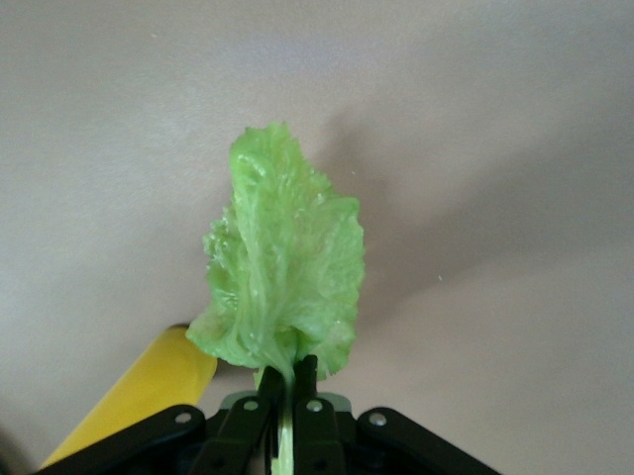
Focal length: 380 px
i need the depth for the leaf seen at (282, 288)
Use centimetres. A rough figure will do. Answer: 14 cm.
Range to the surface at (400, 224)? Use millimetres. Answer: 214 mm.
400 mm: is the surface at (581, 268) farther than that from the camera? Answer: No.
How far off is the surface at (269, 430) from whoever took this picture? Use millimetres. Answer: 121 mm.
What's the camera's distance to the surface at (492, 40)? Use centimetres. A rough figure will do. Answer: 18 cm.
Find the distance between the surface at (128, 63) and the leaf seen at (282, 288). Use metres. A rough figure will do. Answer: 0.16 m.
